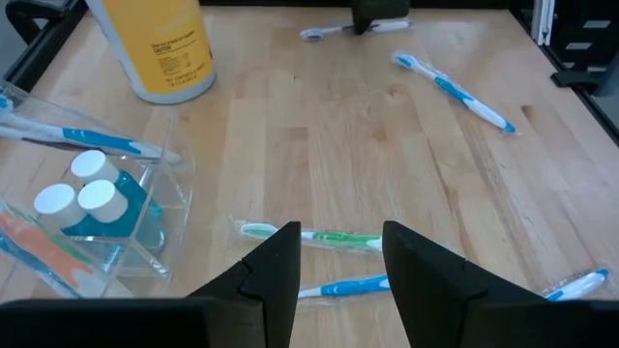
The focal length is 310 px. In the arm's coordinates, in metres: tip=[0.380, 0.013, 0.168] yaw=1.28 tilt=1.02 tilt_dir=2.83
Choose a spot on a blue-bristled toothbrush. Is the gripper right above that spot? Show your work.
Blue-bristled toothbrush: pixel (349, 288)
Going straight down, the gripper lands at: (319, 336)
Error right in the image ~ 0.026 m
Error up in the image ~ 0.035 m
Image right, in the arm's axes = (cos(yaw), sin(yaw)) = (cos(1.28), sin(1.28)) = (0.287, 0.958)
Image up, in the arm's axes = (-sin(yaw), cos(yaw)) = (-0.958, 0.287)
Move = error right * image right + error up * image up = 0.026 * (0.287, 0.958) + 0.035 * (-0.958, 0.287) = (-0.026, 0.035) m
Target = tip + move = (0.380, 0.013) + (-0.026, 0.035) = (0.354, 0.048) m
Distance to move = sqrt((-0.026)**2 + 0.035**2) = 0.044 m
Lined up (within 0.02 m)? 0.044 >= 0.02, so no
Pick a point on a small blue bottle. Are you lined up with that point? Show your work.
Small blue bottle: pixel (93, 168)
Going straight down, the gripper lands at: (319, 336)
Error right in the image ~ -0.156 m
Error up in the image ~ 0.082 m
Image right, in the arm's axes = (cos(yaw), sin(yaw)) = (cos(1.28), sin(1.28)) = (0.287, 0.958)
Image up, in the arm's axes = (-sin(yaw), cos(yaw)) = (-0.958, 0.287)
Move = error right * image right + error up * image up = -0.156 * (0.287, 0.958) + 0.082 * (-0.958, 0.287) = (-0.123, -0.126) m
Target = tip + move = (0.380, 0.013) + (-0.123, -0.126) = (0.257, -0.113) m
Distance to move = sqrt((-0.123)**2 + (-0.126)**2) = 0.176 m
Lined up (within 0.02 m)? 0.176 >= 0.02, so no
